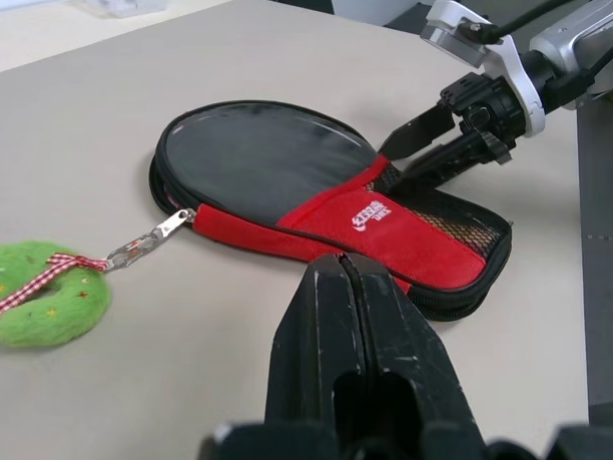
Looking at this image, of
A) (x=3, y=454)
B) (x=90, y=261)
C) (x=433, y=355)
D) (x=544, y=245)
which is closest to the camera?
(x=433, y=355)

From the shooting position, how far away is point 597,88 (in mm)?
269

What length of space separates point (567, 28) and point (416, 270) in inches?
7.80

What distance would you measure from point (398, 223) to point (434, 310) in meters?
0.061

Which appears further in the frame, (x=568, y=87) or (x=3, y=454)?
(x=568, y=87)

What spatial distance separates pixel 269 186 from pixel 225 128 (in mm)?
88

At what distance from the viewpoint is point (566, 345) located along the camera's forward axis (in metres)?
0.229

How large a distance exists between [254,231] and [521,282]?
180 mm

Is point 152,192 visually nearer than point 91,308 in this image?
No

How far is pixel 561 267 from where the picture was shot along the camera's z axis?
0.275 metres

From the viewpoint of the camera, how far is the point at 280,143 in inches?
13.21

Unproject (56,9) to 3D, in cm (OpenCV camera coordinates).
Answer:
(-41.5, -36.7, 65.3)

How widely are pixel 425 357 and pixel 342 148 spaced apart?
0.293 meters

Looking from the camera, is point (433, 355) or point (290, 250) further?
point (290, 250)

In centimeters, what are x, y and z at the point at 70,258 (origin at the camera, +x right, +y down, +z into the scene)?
(-13.0, 1.5, 21.7)

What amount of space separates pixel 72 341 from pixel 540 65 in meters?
0.333

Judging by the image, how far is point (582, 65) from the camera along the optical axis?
0.862 ft

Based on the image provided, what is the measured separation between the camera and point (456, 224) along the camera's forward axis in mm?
267

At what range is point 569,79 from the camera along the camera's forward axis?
10.23 inches

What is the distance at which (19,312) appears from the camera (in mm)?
188

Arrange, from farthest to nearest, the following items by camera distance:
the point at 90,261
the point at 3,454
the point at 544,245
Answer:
1. the point at 544,245
2. the point at 90,261
3. the point at 3,454

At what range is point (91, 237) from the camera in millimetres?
263

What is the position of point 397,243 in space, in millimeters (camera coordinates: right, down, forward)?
(56, 8, 247)
